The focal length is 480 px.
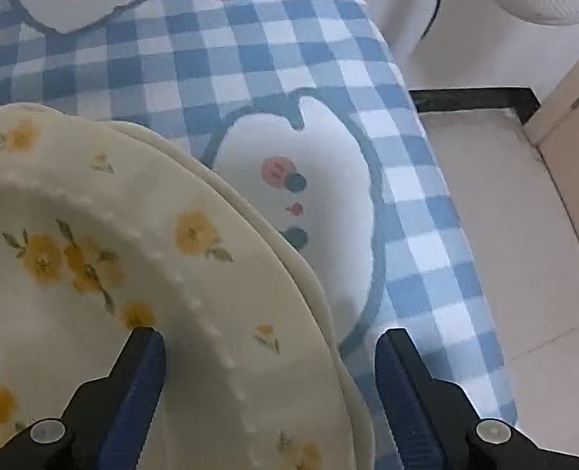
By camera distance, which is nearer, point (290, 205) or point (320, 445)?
point (320, 445)

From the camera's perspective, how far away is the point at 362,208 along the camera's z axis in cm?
18.0

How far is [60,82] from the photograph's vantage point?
7.05 inches

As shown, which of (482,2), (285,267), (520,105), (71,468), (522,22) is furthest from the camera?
(520,105)

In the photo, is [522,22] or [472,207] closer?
[522,22]

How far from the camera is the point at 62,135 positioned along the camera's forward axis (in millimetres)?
127

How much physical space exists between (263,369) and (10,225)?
0.086 metres

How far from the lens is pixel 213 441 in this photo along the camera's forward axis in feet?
0.362

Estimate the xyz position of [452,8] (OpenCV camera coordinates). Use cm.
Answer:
(32.5, -43.9, 81.8)

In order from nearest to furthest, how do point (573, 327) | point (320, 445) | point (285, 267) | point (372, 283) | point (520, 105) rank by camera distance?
point (320, 445) < point (285, 267) < point (372, 283) < point (573, 327) < point (520, 105)

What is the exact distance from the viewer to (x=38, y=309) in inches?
5.22

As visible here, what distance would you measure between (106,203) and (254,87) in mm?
98

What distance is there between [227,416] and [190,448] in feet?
0.055

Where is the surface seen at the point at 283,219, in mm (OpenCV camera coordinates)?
(-2, -5, 173)

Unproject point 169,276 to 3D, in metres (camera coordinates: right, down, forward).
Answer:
(-0.030, 0.011, 0.117)

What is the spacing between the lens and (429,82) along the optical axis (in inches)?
41.39

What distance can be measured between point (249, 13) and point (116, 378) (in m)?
0.184

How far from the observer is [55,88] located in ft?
0.582

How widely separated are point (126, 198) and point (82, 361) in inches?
2.05

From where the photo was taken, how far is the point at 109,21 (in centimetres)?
19.8

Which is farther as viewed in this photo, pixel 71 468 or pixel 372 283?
pixel 372 283

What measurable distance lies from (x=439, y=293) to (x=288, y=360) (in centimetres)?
8.4

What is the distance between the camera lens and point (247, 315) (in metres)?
0.116
